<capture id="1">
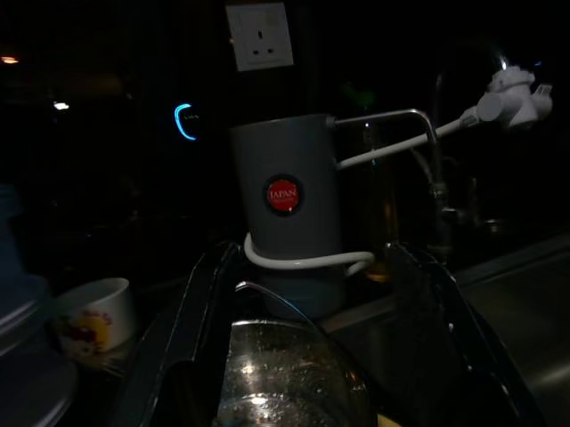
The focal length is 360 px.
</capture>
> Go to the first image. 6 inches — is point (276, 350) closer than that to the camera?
no
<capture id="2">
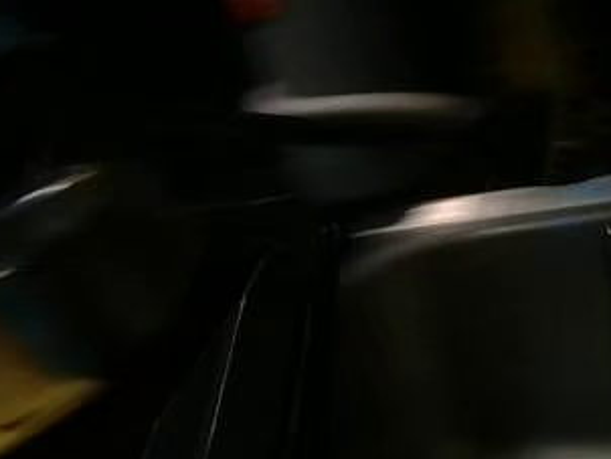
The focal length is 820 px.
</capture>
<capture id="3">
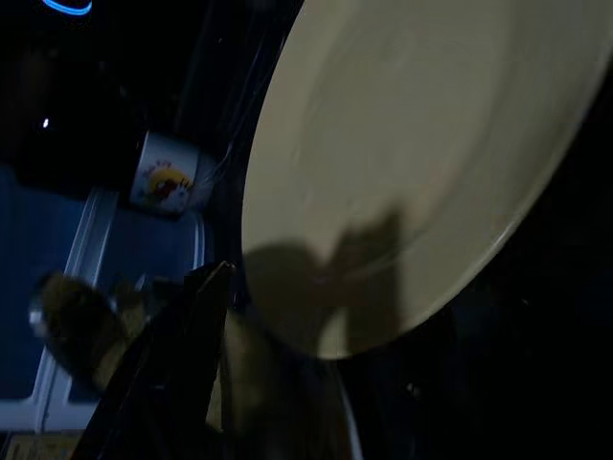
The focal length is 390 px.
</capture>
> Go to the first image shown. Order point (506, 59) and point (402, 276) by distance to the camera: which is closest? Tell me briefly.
Checking point (506, 59) against point (402, 276), the one with less depth is point (402, 276).
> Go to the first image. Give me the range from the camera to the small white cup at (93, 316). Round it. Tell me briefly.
Along the camera's viewing axis, the small white cup at (93, 316) is 15 inches out.
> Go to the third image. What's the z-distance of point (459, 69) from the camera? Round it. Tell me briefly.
The estimated depth of point (459, 69) from the camera is 6 inches.
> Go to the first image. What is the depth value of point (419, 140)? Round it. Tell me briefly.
Seen from the camera, point (419, 140) lies at a depth of 17 inches.
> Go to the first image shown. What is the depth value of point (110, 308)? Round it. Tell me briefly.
Point (110, 308) lies at roughly 16 inches from the camera.
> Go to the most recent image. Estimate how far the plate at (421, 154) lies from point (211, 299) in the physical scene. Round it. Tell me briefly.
Taking depth into account, point (211, 299) and the plate at (421, 154) are 4 inches apart.
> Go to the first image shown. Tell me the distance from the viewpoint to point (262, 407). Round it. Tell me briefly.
The range from the camera to point (262, 407) is 10 inches.
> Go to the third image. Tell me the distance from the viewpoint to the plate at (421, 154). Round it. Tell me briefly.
Looking through the camera, the plate at (421, 154) is about 6 inches away.
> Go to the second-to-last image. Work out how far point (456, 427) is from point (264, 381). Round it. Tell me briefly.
As the crow flies, point (456, 427) to point (264, 381) is 20 inches.
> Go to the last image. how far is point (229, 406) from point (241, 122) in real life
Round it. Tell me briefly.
The vector from point (241, 122) to point (229, 406) has a length of 11 inches.
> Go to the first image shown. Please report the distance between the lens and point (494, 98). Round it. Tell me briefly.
From where the picture was taken, point (494, 98) is about 14 inches away.
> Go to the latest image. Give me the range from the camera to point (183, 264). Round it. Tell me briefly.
From where the picture was taken, point (183, 264) is about 15 inches away.
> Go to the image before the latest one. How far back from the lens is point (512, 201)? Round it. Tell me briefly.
From where the picture was taken, point (512, 201) is about 20 inches away.
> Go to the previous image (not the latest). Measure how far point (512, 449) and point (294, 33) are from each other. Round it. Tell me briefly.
The actual distance between point (512, 449) and point (294, 33) is close to 12 inches.
